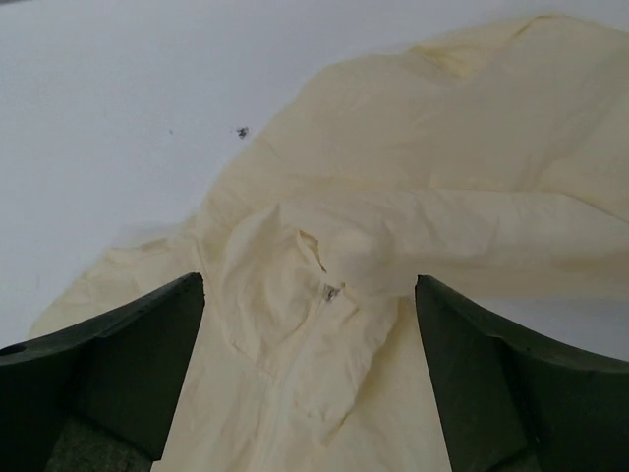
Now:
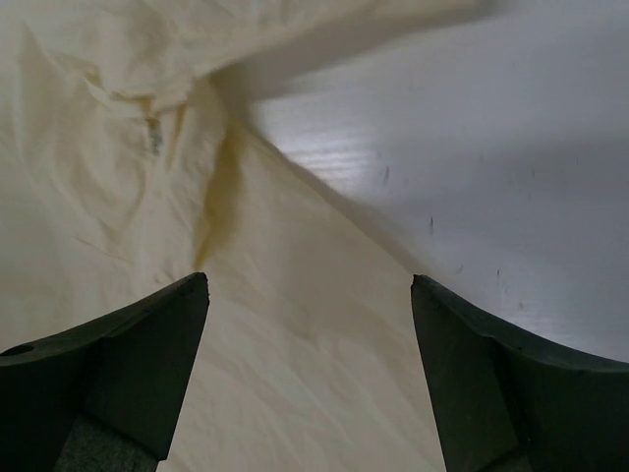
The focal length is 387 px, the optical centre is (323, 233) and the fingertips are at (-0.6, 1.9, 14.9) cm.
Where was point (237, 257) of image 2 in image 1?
[379, 414]
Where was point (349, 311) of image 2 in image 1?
out of view
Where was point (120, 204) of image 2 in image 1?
[282, 327]
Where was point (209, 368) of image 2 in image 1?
out of view
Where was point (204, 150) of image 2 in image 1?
[383, 327]
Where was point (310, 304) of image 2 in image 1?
out of view
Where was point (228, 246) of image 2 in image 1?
[373, 403]
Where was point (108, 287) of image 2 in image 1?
[246, 391]
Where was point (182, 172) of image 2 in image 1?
[362, 341]
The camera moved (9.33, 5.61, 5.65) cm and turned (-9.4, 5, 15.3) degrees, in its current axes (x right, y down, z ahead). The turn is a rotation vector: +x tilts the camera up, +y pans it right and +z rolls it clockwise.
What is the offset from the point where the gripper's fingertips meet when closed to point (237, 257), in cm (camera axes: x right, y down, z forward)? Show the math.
In image 1: (379, 414)
Lens distortion: small
With the camera's turn undone = (379, 414) rotated by (9.4, -5, -15.3) degrees = (377, 325)
Disparity in x = 377 − 237 = 140 px
Pixels from centre = 377 − 323 = 54 px
Depth = (focal length × move right − pixels from centre × move ahead) / disparity = (387 × 9.33 − 54 × 5.65) / 140 = (3610.71 − 305.1) / 140 = 3305.61 / 140 = 23.6 cm
Right of the camera = (x − centre x) × depth / focal length = (237 − 323) × 23.6 / 387 = -5.2 cm
Down from the camera = (y − centre y) × depth / focal length = (257 − 233) × 23.6 / 387 = 1.5 cm
From the fingertips = (right, down, depth) − fingertips = (-5.2, 1.5, 23.6) − (-0.6, 1.9, 14.9) = (-4.6, -0.4, 8.7) cm
Between the fingers? no
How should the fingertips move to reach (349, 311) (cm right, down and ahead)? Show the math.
In image 1: out of view, so can't triangulate
Estimated depth ≈ 22.6 cm
Right of the camera = (x − centre x) × depth / focal length = (349 − 323) × 22.6 / 387 = 1.5 cm
Down from the camera = (y − centre y) × depth / focal length = (311 − 233) × 22.6 / 387 = 4.6 cm
From the fingertips = (right, down, depth) − fingertips = (1.5, 4.6, 22.6) − (-0.6, 1.9, 14.9) = (2.1, 2.7, 7.7) cm
Between the fingers? no
